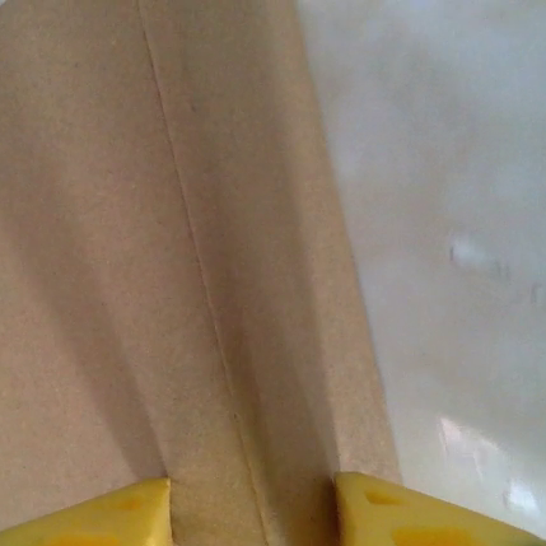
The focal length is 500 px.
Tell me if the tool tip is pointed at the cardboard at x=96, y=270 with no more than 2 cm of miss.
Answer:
no
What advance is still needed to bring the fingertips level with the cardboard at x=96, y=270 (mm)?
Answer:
Along the gripper's pointing direction, the cardboard at x=96, y=270 lies ahead of the fingertips by 22 mm.
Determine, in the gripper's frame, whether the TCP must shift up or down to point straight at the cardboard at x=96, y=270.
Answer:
For pointing at the cardboard at x=96, y=270, the required vertical shift in the gripper's frame is up.
